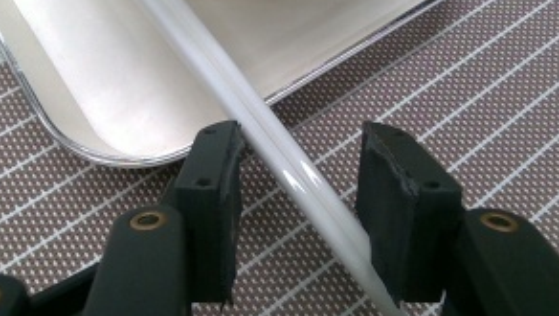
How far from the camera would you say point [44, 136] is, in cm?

Around 12.5 cm

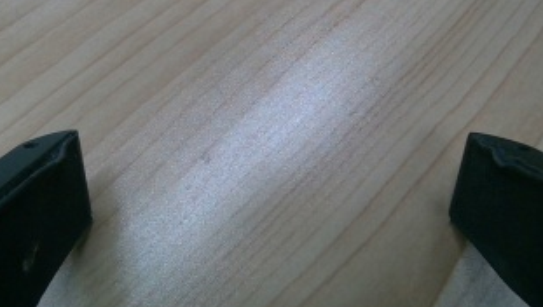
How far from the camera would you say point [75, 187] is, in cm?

Around 7.8 cm

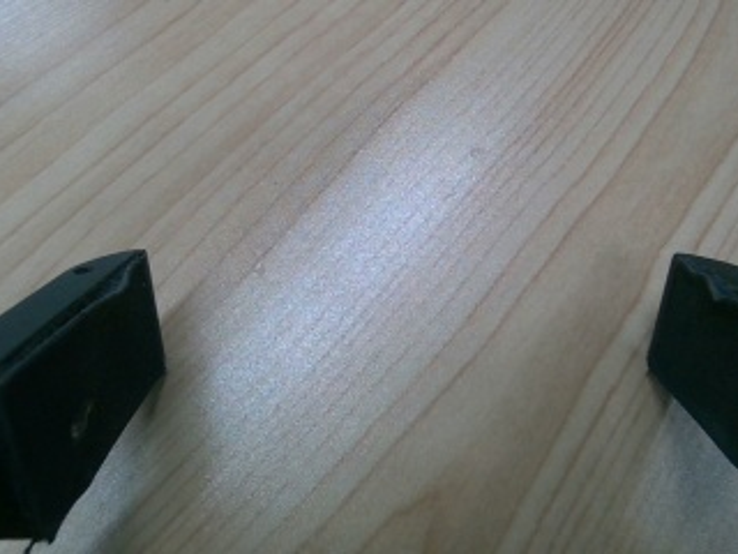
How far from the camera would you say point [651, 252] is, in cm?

Around 10.7 cm

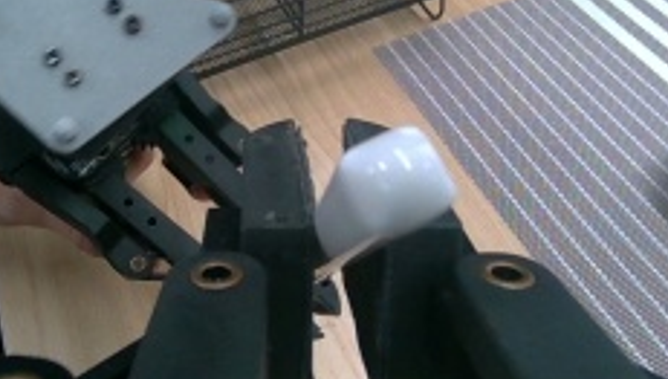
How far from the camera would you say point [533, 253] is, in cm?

Around 34.8 cm

